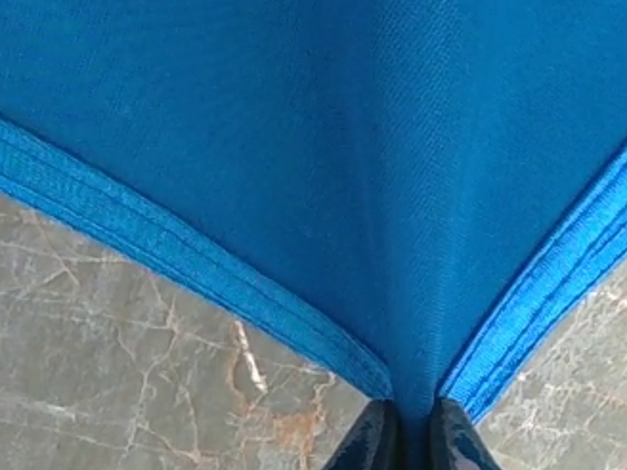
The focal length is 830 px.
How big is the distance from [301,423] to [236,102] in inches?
3.00

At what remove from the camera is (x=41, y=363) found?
174 mm

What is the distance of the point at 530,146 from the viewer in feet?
0.45

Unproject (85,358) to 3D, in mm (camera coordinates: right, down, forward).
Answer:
(-46, 25, 173)

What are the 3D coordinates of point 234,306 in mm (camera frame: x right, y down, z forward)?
(-14, 13, 153)

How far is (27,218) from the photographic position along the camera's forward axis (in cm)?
15.8

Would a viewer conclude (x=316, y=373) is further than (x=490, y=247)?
Yes

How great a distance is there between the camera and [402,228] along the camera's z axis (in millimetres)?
142

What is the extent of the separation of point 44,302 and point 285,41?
7.3cm

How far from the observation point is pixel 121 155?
0.14 m

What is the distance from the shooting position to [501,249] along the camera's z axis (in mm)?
143

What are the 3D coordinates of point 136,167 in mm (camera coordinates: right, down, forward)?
(-28, -11, 142)

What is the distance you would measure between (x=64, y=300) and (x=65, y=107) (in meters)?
0.04

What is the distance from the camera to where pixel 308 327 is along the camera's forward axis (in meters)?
0.15

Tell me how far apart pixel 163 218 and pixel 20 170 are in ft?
0.08

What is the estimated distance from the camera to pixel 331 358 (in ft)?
0.51

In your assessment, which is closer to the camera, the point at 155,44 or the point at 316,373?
the point at 155,44

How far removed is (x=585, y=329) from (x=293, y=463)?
0.236ft

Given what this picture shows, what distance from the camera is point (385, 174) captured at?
0.14 m

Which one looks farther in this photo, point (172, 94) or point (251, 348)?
point (251, 348)
